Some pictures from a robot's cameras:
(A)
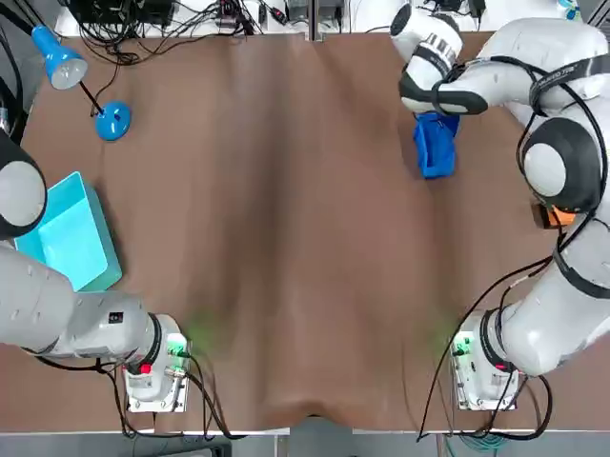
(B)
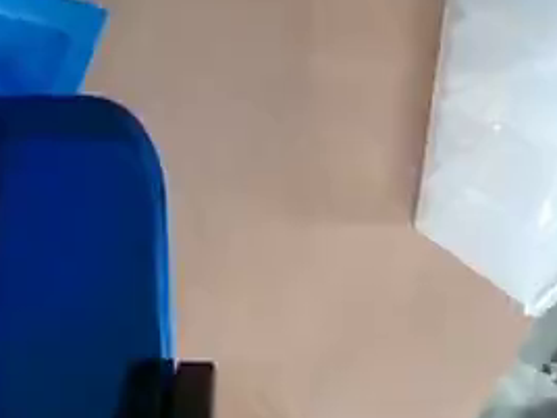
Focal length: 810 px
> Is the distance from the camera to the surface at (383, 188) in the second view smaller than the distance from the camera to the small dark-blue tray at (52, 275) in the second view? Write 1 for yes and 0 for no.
0
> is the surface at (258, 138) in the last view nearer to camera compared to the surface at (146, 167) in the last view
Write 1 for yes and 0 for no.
0
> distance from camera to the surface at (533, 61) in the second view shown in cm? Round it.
45
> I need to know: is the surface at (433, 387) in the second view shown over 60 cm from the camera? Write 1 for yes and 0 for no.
1
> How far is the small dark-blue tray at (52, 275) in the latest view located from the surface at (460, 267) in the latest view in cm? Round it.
55
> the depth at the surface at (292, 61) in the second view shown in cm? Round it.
41
